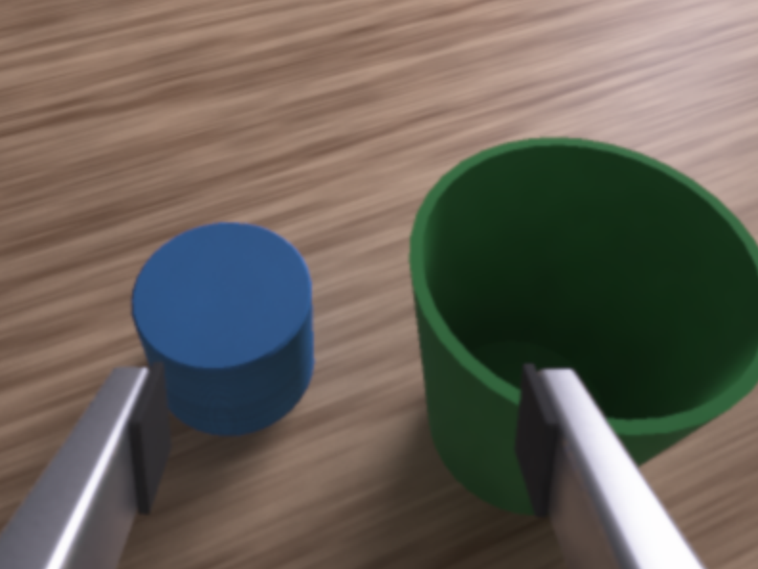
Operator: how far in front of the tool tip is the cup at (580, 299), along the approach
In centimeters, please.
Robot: approximately 10.7 centimeters
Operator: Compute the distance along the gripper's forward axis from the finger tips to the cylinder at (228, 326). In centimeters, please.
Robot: approximately 8.6 centimeters
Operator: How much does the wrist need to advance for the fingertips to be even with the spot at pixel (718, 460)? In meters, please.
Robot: approximately 0.089 meters
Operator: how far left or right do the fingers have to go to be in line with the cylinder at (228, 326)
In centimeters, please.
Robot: left by 3.2 centimeters
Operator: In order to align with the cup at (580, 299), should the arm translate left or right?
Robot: right
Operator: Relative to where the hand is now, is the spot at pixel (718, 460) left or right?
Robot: right
